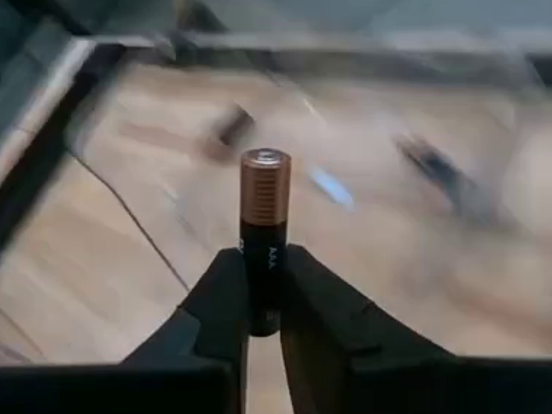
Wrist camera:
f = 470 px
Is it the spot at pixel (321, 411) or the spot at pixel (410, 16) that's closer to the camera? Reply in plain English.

The spot at pixel (321, 411) is closest.

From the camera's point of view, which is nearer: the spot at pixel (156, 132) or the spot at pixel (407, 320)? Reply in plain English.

The nearer one is the spot at pixel (407, 320).

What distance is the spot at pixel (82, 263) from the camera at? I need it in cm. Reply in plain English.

Roughly 42.3 cm.

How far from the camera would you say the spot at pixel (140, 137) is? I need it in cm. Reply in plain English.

The camera is 47.9 cm from the spot at pixel (140, 137).

